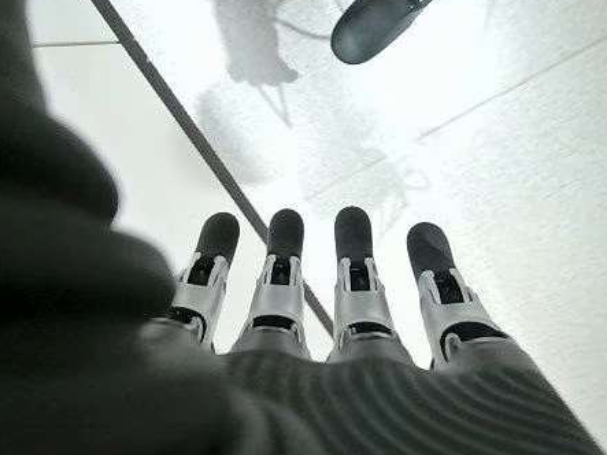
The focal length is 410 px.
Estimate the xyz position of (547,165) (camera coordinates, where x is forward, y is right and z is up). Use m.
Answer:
(0.570, 0.331, 0.085)

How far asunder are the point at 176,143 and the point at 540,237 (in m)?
0.530

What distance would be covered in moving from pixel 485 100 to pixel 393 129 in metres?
0.119

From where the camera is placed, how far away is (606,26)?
0.498 meters

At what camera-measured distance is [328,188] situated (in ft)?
1.965

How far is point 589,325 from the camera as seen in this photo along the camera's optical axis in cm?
66.4

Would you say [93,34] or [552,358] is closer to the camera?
[93,34]

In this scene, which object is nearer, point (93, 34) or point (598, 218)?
point (93, 34)

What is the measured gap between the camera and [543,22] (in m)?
0.503

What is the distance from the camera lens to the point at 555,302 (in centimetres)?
65.3

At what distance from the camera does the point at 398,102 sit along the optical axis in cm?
55.0

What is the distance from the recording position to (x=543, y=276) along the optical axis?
63.6 cm

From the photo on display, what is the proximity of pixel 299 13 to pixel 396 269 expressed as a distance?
392mm

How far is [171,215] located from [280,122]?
0.220m

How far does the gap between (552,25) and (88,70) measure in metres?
0.534

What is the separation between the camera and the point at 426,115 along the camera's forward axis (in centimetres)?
55.4

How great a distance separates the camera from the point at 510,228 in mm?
610

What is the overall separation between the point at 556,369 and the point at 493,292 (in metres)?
0.191

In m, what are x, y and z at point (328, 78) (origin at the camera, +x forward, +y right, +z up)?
(0.543, 0.032, 0.198)

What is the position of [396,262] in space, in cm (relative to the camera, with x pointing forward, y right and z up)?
(64.0, 14.4, -5.5)
